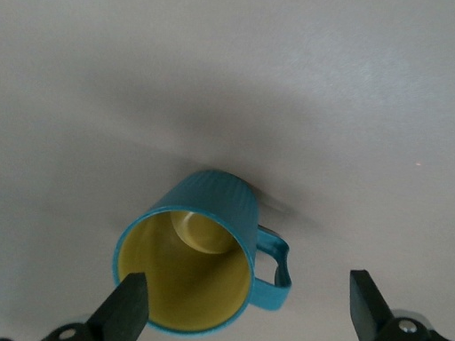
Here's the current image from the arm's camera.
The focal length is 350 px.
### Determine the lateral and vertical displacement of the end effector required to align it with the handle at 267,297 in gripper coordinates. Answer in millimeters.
right: 9 mm, then down: 35 mm

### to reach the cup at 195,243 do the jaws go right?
nope

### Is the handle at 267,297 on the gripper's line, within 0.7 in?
nope

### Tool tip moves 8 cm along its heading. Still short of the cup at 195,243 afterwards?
yep

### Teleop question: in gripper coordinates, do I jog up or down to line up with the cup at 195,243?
down

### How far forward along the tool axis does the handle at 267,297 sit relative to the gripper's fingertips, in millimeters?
44 mm

